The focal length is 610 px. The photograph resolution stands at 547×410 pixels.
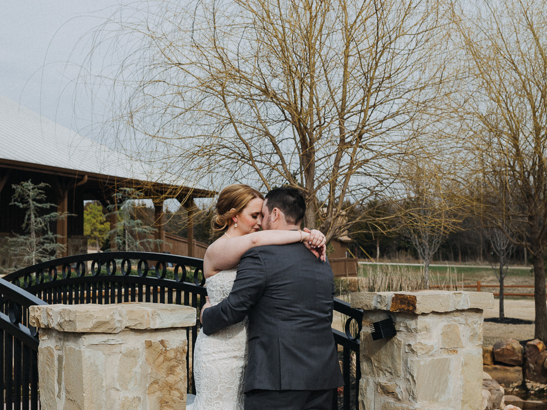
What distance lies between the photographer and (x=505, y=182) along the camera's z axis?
38.1 ft

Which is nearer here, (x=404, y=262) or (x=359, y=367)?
(x=359, y=367)

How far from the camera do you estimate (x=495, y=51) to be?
36.0ft

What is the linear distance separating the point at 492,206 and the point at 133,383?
10532 millimetres

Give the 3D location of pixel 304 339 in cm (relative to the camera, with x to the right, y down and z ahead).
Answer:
(13, 59, 263)

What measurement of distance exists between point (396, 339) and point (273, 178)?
15.1 feet

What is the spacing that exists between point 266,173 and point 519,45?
635 centimetres

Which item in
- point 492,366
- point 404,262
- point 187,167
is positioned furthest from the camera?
point 404,262

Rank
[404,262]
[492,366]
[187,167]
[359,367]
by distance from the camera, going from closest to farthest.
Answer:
[359,367], [187,167], [492,366], [404,262]

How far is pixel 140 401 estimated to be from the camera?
95.8 inches

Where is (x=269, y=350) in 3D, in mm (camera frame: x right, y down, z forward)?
(-16, 626, 2598)

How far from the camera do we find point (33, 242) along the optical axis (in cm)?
1468

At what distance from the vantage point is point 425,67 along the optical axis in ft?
24.2

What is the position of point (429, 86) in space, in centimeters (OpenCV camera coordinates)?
(187, -142, 729)

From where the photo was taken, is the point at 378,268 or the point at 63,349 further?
the point at 378,268

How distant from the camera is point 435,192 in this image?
7.54 meters

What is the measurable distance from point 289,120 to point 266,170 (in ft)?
2.26

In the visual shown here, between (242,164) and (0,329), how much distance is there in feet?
14.4

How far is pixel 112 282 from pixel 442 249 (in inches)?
1593

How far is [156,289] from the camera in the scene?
4665mm

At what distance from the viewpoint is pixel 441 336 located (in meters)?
3.21

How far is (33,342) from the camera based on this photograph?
2.97 m

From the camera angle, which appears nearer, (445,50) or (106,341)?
(106,341)
